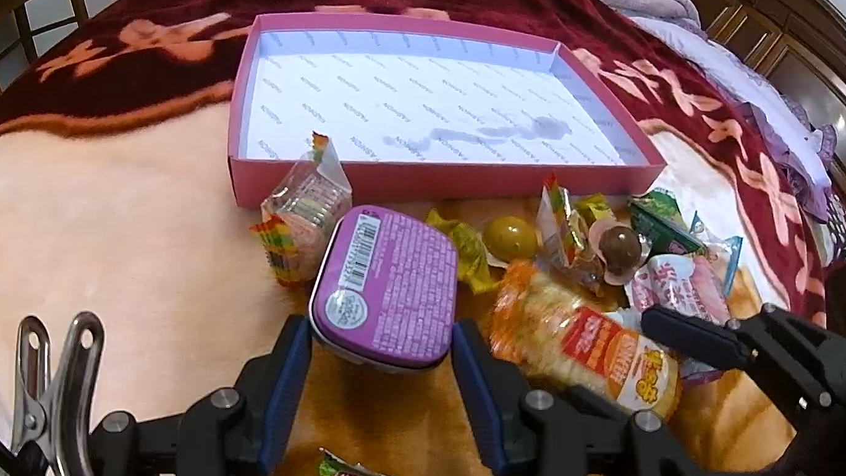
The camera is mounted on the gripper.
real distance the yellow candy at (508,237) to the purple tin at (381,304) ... 8.5 cm
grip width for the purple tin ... 4.5 cm
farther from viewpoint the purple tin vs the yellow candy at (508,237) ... the yellow candy
